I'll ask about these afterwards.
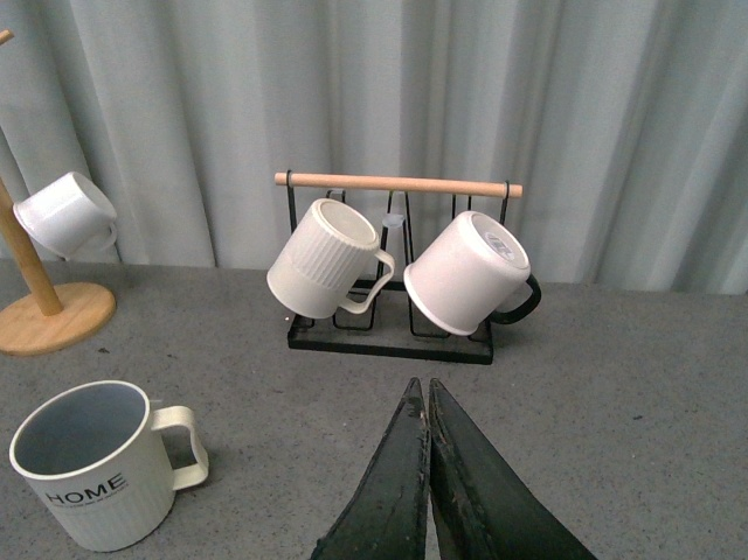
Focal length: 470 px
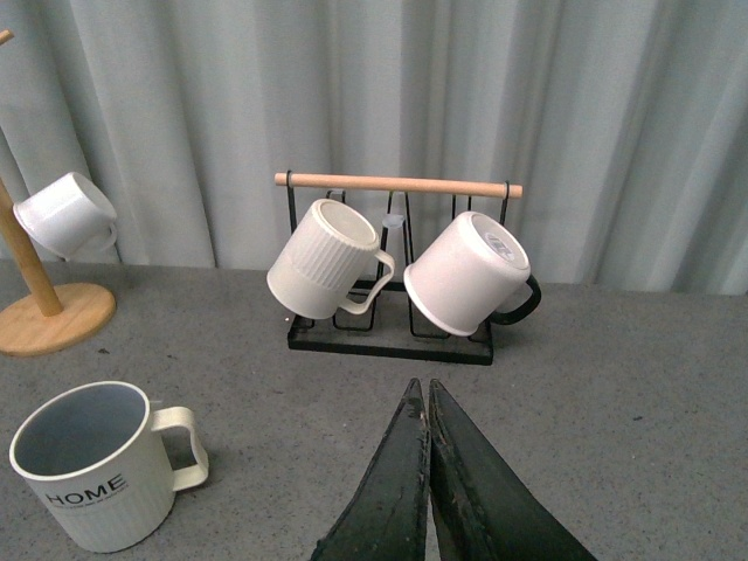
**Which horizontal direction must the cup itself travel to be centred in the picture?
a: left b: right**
b: right

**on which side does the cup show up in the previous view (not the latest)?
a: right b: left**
b: left

